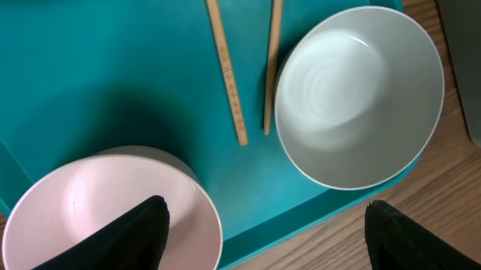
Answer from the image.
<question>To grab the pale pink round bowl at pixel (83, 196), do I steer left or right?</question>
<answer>left</answer>
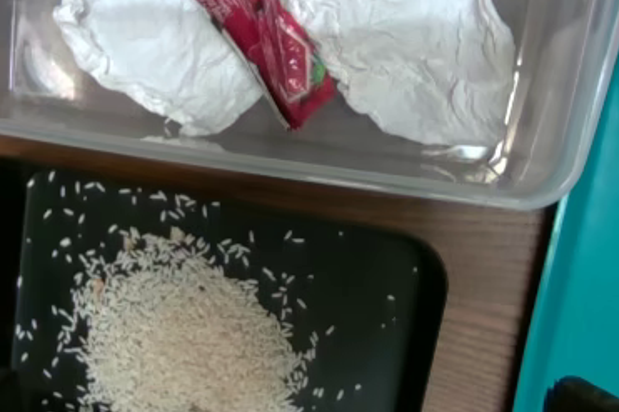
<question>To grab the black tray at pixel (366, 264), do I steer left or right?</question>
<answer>right</answer>
